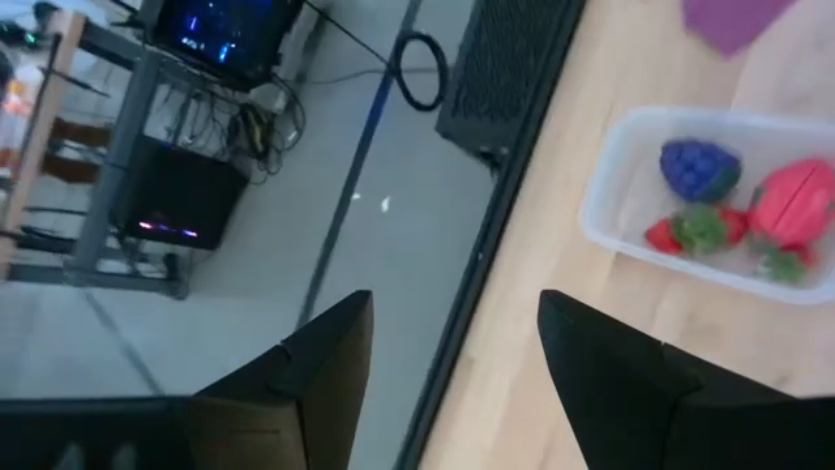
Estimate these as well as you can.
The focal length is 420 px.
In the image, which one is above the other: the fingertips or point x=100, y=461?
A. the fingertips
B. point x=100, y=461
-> A
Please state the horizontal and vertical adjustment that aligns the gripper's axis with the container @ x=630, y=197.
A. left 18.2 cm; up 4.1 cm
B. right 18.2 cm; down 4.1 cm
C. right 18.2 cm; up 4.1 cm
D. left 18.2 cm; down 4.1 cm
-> B
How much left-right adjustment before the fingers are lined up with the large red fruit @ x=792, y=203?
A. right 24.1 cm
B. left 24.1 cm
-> A
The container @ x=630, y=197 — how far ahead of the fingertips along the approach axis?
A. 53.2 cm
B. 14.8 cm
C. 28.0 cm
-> C
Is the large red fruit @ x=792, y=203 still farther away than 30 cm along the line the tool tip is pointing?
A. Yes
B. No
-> B
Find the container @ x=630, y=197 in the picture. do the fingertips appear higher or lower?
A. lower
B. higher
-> A
